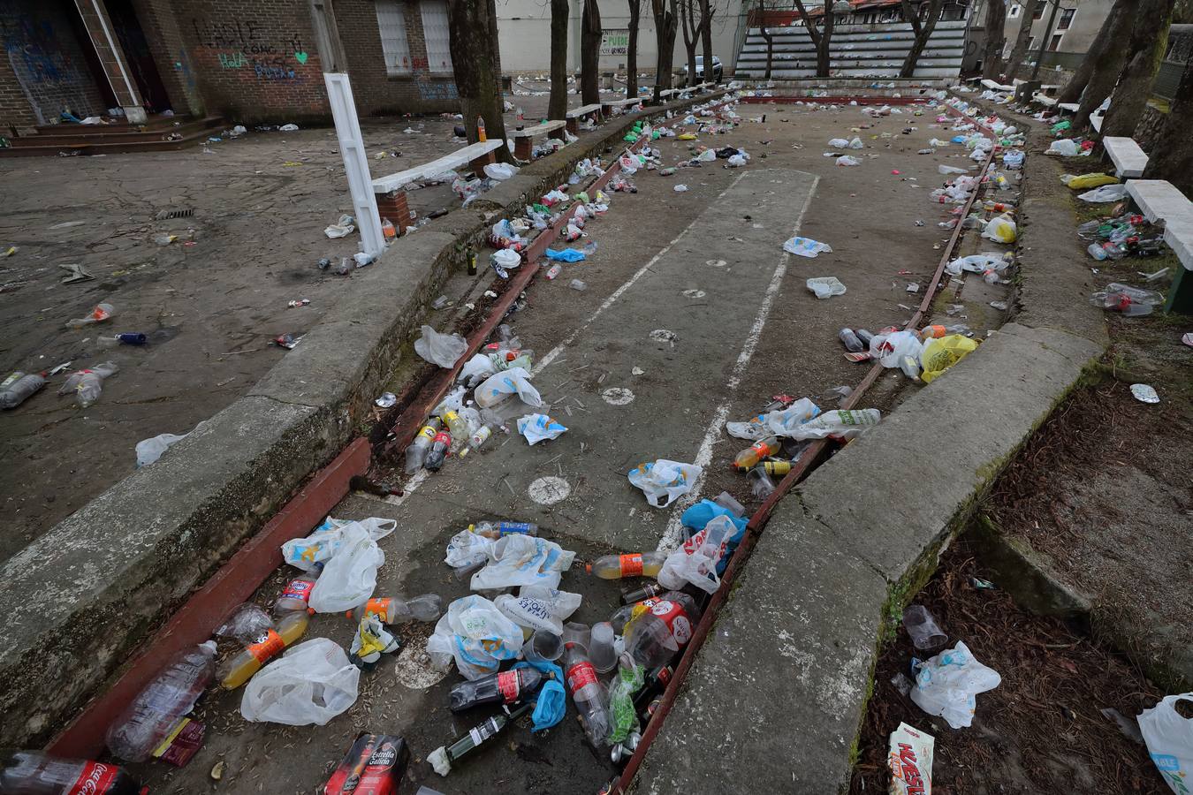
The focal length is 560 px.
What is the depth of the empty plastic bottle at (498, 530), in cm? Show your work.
Edge pixels: (467, 529), (537, 526)
Physical size ≈ 34.5 cm
Size in the image = √((537 - 467)² + (529 - 526)²) = 70 px
Depth = focal length · physical size / size in the image = 560 · 34.5 / 70 = 276.0 cm
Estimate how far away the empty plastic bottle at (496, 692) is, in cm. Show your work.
Edge pixels: (449, 704), (543, 676)
Physical size ≈ 36.2 cm
Size in the image = √((543 - 449)² + (704 - 676)²) = 98 px
Depth = focal length · physical size / size in the image = 560 · 36.2 / 98 = 206.9 cm
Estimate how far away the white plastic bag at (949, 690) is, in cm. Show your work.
Edge pixels: (913, 665), (975, 708)
Physical size ≈ 26.0 cm
Size in the image = √((975 - 913)² + (708 - 665)²) = 75 px
Depth = focal length · physical size / size in the image = 560 · 26.0 / 75 = 194.1 cm
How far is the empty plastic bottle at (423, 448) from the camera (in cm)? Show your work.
Edge pixels: (432, 417), (407, 474)
Physical size ≈ 36.3 cm
Size in the image = √((432 - 407)² + (474 - 417)²) = 62 px
Depth = focal length · physical size / size in the image = 560 · 36.3 / 62 = 327.9 cm
